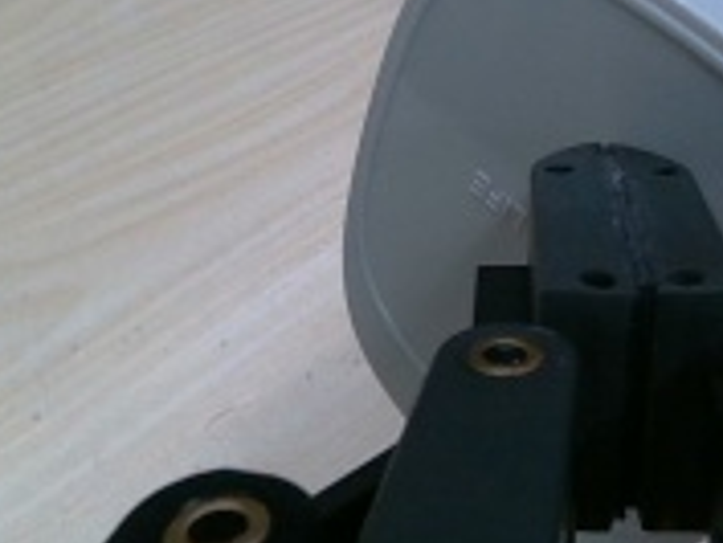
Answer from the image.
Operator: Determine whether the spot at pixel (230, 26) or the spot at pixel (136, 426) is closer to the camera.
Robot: The spot at pixel (136, 426).
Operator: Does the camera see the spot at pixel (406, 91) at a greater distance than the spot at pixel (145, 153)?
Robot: No.
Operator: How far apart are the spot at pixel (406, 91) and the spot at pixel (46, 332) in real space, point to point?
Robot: About 0.174 meters.
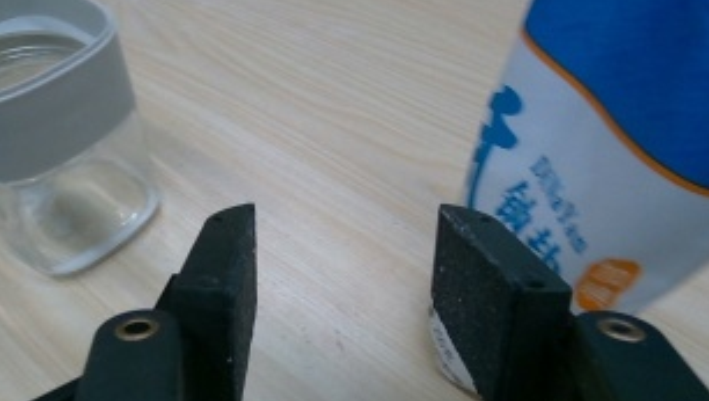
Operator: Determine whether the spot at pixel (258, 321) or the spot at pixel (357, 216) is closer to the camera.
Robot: The spot at pixel (258, 321).
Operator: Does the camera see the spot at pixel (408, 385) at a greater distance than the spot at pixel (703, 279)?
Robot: No.
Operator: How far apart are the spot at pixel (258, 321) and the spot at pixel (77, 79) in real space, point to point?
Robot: About 0.123 meters.
